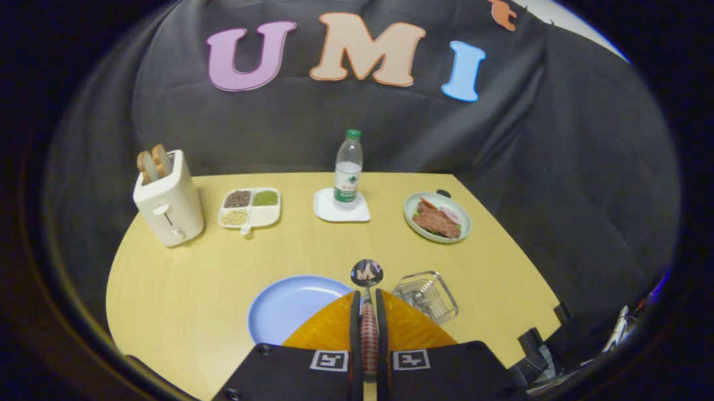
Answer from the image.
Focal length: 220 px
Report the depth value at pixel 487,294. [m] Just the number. 0.371
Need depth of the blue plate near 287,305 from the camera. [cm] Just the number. 31.1
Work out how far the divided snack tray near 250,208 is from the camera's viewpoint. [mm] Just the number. 489
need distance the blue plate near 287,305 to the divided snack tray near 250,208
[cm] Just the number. 29.0
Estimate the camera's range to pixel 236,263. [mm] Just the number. 371
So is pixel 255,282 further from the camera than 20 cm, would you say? yes
